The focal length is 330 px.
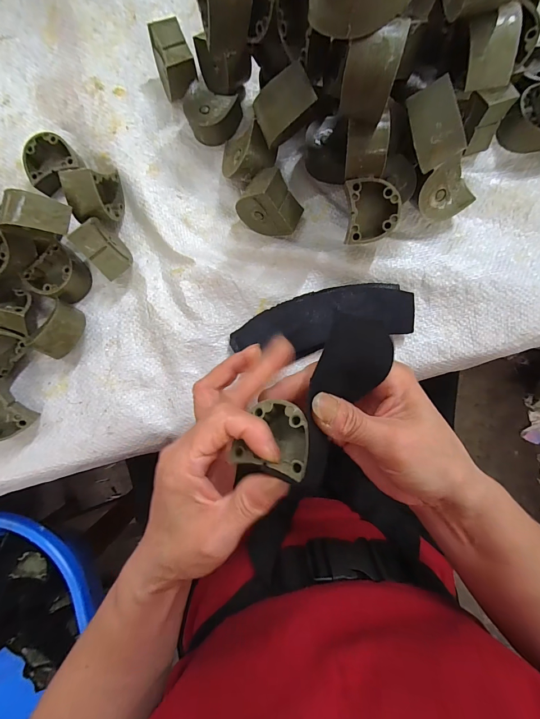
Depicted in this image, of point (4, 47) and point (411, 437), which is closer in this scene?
point (411, 437)

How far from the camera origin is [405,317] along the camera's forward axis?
27.2 centimetres

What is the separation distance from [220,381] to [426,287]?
7.57 inches

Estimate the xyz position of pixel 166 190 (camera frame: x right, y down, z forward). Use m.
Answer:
(-0.093, -0.151, 0.291)

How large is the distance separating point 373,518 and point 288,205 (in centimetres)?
30.9

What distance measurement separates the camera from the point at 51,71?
0.313 m

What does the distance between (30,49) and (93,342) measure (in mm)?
299

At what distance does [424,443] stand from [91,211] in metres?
0.303

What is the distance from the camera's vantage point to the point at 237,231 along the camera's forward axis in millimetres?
293

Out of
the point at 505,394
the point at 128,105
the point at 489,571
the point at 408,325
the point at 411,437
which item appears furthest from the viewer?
the point at 505,394

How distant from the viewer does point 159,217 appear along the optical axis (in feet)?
0.941

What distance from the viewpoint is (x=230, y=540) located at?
16.9 centimetres

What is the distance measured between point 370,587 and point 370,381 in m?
0.180

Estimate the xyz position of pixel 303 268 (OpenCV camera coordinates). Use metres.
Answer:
(0.030, -0.081, 0.291)

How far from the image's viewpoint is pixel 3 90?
318 millimetres

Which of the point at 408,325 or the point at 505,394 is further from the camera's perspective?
the point at 505,394

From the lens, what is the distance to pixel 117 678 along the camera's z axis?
20.5 cm

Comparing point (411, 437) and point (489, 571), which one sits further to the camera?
point (489, 571)

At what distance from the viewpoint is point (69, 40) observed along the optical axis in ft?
1.008

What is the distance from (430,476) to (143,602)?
7.22 inches

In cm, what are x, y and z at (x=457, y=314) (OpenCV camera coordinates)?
(16.1, -3.8, 27.9)

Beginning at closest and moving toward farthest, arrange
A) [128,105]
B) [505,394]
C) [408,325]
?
[408,325], [128,105], [505,394]

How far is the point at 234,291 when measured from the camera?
0.285m
